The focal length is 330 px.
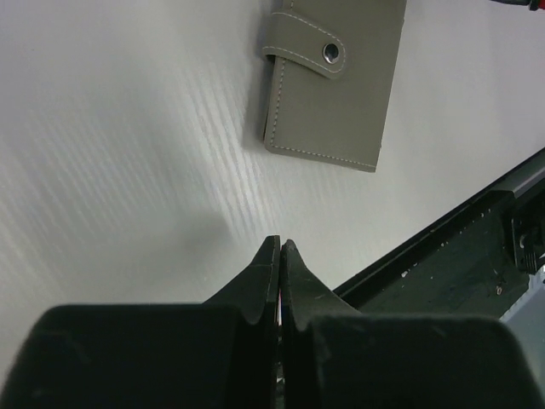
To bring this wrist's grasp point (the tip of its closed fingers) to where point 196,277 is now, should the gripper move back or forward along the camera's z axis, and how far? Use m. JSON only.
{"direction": "forward", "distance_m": 0.019}

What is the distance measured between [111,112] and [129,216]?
0.045m

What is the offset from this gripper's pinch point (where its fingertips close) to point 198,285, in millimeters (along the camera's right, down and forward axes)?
(-41, 22, 20)

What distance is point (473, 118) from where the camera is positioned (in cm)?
26.2

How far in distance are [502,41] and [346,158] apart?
194mm

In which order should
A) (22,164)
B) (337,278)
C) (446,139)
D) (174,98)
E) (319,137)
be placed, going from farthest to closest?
(446,139)
(337,278)
(319,137)
(174,98)
(22,164)

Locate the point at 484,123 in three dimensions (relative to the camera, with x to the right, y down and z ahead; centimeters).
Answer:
(17.1, -6.7, 27.0)

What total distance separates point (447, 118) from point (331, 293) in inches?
8.38

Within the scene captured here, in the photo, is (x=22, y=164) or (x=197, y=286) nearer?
(x=22, y=164)

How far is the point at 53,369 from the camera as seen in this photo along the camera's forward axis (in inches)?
1.18

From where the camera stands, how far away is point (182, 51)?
0.484 feet

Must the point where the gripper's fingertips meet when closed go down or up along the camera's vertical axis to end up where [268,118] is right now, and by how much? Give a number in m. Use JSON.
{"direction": "up", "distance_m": 0.060}

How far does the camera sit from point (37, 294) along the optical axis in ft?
0.443

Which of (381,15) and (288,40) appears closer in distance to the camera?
(288,40)

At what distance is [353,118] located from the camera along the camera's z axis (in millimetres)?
181

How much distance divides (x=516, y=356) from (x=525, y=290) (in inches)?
15.65

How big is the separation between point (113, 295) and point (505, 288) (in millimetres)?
343

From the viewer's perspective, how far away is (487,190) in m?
0.290

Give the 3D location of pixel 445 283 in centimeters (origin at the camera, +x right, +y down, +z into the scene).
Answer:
(14.0, 6.5, 27.4)

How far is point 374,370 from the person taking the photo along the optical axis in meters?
0.030

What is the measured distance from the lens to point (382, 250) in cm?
23.4

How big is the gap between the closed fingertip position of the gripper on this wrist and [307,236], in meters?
0.052

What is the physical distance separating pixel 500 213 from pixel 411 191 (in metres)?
0.123

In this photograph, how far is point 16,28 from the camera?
11.9 cm

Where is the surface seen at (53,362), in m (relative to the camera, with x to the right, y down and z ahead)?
(-0.021, 0.015, 0.030)

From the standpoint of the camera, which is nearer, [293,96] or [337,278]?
[293,96]

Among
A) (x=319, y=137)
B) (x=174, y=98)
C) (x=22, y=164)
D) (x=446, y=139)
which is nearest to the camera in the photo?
(x=22, y=164)
